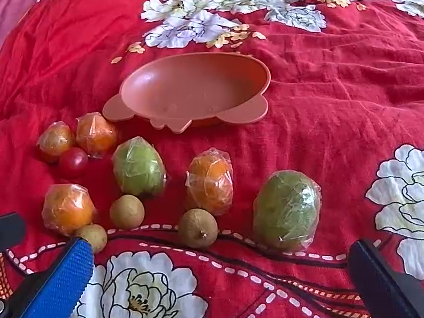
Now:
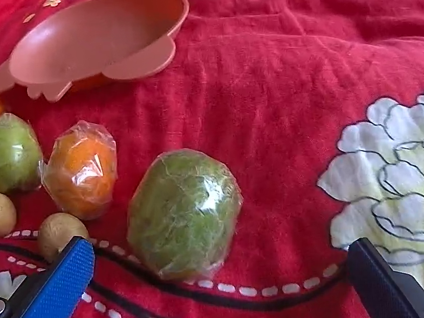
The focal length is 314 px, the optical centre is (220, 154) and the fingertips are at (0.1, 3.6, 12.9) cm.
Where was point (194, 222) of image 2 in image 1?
[302, 209]
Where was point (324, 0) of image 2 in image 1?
[364, 72]
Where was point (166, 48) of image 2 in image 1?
[262, 104]
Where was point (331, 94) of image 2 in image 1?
[372, 141]
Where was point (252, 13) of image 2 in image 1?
[312, 80]
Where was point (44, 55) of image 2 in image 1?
[150, 95]
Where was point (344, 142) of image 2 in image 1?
[380, 171]
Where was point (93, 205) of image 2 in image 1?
[222, 204]
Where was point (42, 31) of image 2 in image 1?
[142, 75]
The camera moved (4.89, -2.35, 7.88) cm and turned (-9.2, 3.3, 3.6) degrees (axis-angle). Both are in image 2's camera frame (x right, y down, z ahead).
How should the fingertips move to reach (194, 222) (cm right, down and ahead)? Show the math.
In image 1: (302, 209)
Lens distortion: small
With the camera's turn undone = (302, 209) rotated by (9.2, -3.3, -3.6) degrees = (284, 153)
Parallax in x = 284 - 194 = 90 px
Pixels from centre = 284 - 220 = 64 px
Depth = (focal length * move right - pixels from centre * move ahead) / parallax = (314 * 4.89 - 64 * 7.88) / 90 = (1535.46 - 504.32) / 90 = 1031.14 / 90 = 11.5 cm
Right of the camera = (x - centre x) * depth / focal length = (194 - 220) * 11.5 / 314 = -1.0 cm
Down from the camera = (y - centre y) * depth / focal length = (222 - 154) * 11.5 / 314 = 2.5 cm
Offset = (right, down, depth) - fingertips = (-1.0, 2.5, 11.5) - (0.1, 3.6, 12.9) = (-1.1, -1.1, -1.4) cm
Would the fingertips close on that exact spot? maybe
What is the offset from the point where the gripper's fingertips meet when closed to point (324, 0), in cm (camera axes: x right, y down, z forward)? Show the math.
In image 1: (364, 72)
Lens distortion: too large to triangulate
Depth ≈ 23.2 cm
Right of the camera ≈ 8.8 cm
Down from the camera ≈ -13.0 cm
Offset = (right, down, depth) - fingertips = (8.8, -13.0, 23.2) - (0.1, 3.6, 12.9) = (8.7, -16.6, 10.3) cm
Would the fingertips close on that exact spot? no
